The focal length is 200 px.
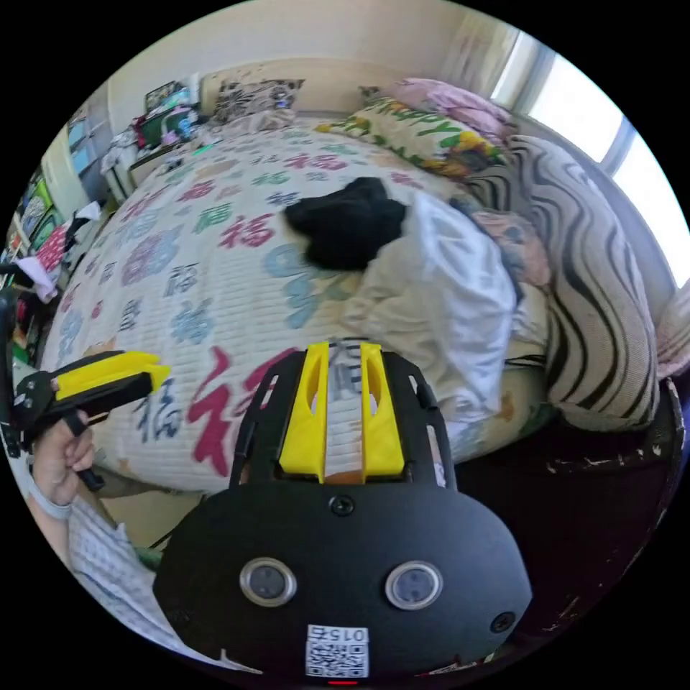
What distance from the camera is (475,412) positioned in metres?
0.322

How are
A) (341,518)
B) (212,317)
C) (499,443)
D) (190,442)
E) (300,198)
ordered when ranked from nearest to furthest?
(341,518) → (190,442) → (212,317) → (499,443) → (300,198)

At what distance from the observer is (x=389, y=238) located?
30.2 centimetres

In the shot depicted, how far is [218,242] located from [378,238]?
338 mm

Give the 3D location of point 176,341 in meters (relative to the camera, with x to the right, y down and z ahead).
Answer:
(-0.288, -0.016, 0.271)

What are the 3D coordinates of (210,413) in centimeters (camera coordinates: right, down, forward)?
(-19.8, 9.1, 24.7)

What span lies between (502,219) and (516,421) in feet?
1.735

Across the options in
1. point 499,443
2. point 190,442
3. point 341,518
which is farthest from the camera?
point 499,443

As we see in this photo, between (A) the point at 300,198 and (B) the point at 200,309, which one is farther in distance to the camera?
(A) the point at 300,198

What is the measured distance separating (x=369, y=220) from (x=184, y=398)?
0.416m

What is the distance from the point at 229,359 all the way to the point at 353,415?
7.90 inches

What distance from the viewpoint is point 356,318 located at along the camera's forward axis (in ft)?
1.074

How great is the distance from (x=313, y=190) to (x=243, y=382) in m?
0.525

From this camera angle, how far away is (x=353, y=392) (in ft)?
0.933

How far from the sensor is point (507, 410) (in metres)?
0.342

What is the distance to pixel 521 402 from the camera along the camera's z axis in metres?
0.348

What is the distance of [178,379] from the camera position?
9.93 inches

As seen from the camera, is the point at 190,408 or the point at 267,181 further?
the point at 267,181

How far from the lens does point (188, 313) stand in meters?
0.290

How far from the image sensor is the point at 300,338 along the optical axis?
301mm

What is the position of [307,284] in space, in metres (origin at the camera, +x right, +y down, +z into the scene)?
(-0.067, -0.115, 0.338)

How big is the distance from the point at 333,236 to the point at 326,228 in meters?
0.024

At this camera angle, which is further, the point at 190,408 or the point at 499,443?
the point at 499,443
